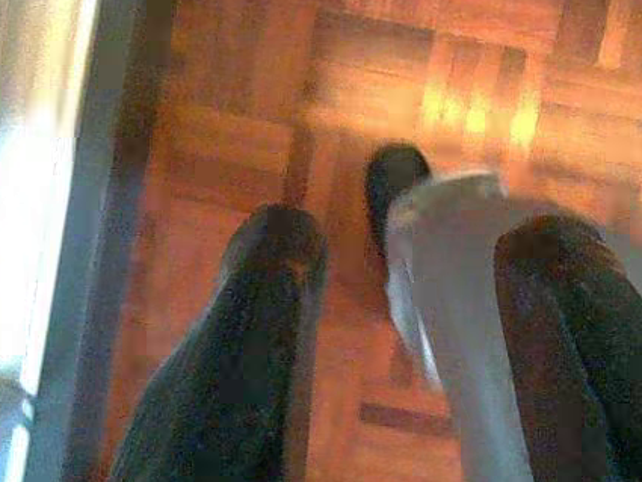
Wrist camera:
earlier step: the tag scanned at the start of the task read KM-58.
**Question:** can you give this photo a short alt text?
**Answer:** a blurry downward view of dark gripper fingers and a greyish object above a shiny reddish-brown floor.

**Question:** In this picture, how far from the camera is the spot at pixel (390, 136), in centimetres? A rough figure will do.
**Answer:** In this image, the depth of the spot at pixel (390, 136) is roughly 61 cm.

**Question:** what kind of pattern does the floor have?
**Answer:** parquet, with strips set in blocks

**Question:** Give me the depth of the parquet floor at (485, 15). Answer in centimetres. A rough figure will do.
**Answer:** The camera is separated from the parquet floor at (485, 15) by 59 cm.

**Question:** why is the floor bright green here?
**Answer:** it isn't green, the floor is a reddish-brown colour.

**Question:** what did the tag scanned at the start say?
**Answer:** the tag read KM-58.

